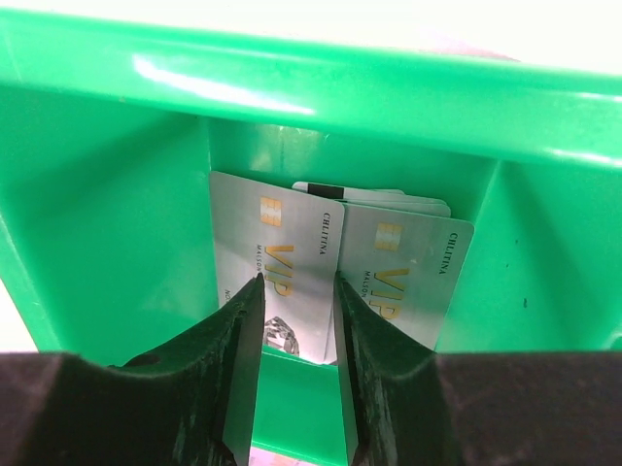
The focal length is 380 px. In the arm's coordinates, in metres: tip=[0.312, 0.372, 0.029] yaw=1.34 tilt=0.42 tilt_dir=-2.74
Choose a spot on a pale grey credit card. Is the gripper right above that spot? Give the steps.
Pale grey credit card: at (277, 232)
Where the gripper would land: (301, 278)
Offset right in the image ≈ -0.009 m
Offset up in the image ≈ 0.021 m
Image right, in the arm's axes = (cos(yaw), sin(yaw)) = (cos(1.34), sin(1.34)) = (0.229, 0.973)
Image up, in the arm's axes = (-sin(yaw), cos(yaw)) = (-0.973, 0.229)
Move = offset right × image right + offset up × image up = -0.009 × (0.229, 0.973) + 0.021 × (-0.973, 0.229) = (-0.022, -0.004) m
New position = tip + move = (0.312, 0.372) + (-0.022, -0.004) = (0.290, 0.368) m
Distance to move = √((-0.022)² + (-0.004)²) = 0.022 m
Lined up (within 0.02 m)? 0.022 ≥ 0.02, so no
